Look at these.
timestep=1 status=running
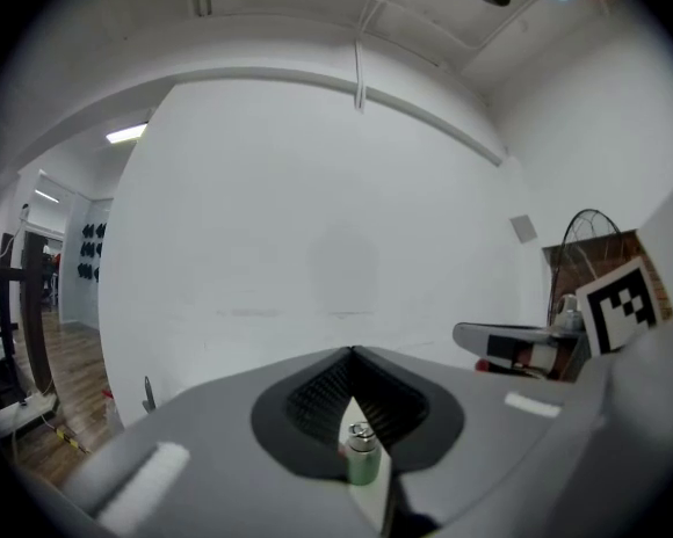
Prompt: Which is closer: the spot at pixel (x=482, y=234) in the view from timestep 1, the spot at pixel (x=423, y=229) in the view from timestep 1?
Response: The spot at pixel (x=423, y=229) in the view from timestep 1.

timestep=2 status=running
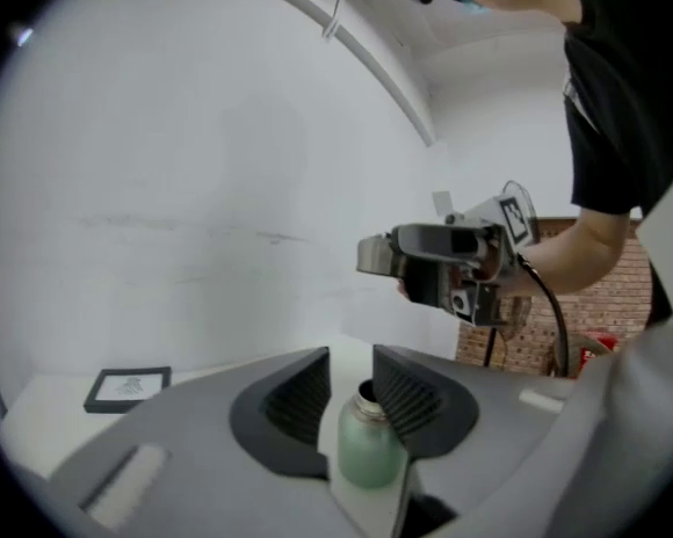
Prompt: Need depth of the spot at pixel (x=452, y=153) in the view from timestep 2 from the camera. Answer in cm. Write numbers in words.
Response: One hundred seventeen centimetres.

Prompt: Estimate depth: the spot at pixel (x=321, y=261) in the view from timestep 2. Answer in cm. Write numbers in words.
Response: Fifty centimetres.

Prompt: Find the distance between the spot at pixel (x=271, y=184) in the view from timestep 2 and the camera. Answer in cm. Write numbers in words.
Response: Thirty-seven centimetres.

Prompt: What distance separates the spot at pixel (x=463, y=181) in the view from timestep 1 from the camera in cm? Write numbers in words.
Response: Seventy-seven centimetres.

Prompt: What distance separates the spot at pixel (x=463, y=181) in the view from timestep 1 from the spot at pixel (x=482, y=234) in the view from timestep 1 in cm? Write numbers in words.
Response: Thirty-two centimetres.

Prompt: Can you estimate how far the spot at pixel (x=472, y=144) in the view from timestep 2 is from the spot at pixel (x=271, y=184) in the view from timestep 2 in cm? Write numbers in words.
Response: One hundred seventy centimetres.

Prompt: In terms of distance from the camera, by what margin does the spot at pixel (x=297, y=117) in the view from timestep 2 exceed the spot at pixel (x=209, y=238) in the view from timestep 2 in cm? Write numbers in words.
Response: Ten centimetres.

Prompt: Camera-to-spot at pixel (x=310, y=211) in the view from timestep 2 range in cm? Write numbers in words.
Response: Forty-six centimetres.

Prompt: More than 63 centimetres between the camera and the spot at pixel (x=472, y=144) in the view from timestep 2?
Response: Yes.

